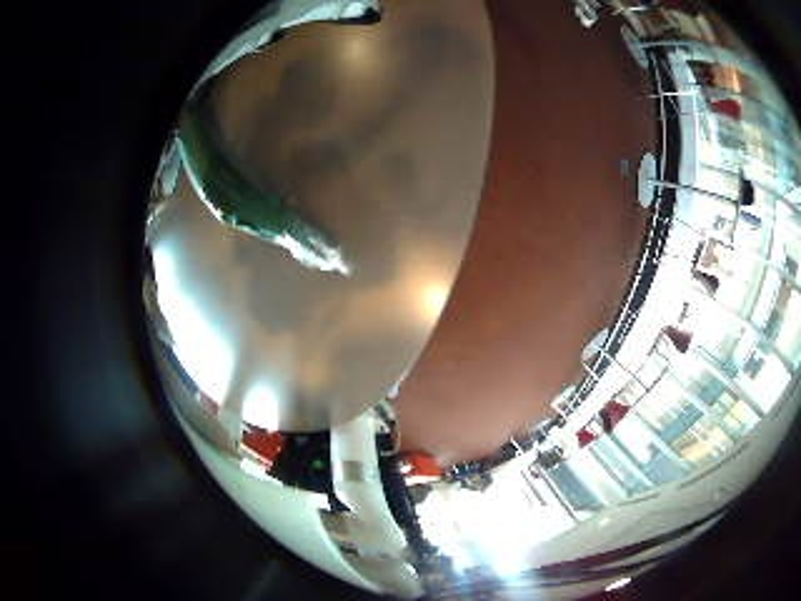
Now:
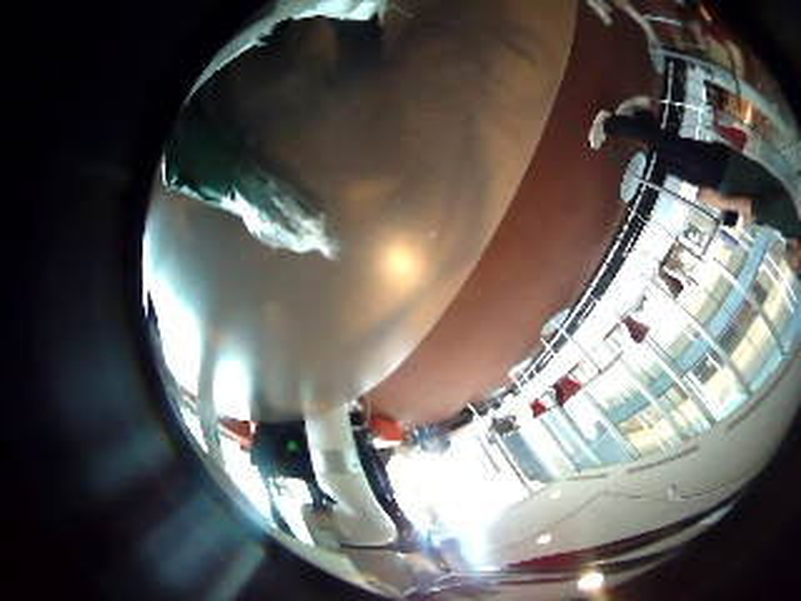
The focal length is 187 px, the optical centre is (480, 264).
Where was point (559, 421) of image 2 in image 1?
[609, 449]
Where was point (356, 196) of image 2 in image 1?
[361, 235]
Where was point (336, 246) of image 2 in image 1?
[355, 266]
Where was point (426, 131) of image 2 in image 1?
[396, 189]
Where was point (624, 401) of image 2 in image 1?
[676, 417]
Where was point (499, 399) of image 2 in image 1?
[544, 432]
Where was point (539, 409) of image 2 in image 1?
[587, 438]
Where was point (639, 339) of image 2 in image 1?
[684, 348]
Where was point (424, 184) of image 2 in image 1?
[402, 222]
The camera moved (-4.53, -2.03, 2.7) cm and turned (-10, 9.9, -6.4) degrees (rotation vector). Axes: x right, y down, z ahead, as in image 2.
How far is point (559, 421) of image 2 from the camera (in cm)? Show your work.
Match in image 1: (609, 449)
Lens distortion: too large to triangulate
Depth by eye ~ 363.8 cm
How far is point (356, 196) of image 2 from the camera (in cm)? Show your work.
Match in image 1: (361, 235)
Lens distortion: too large to triangulate
Depth by eye ~ 6.9 cm
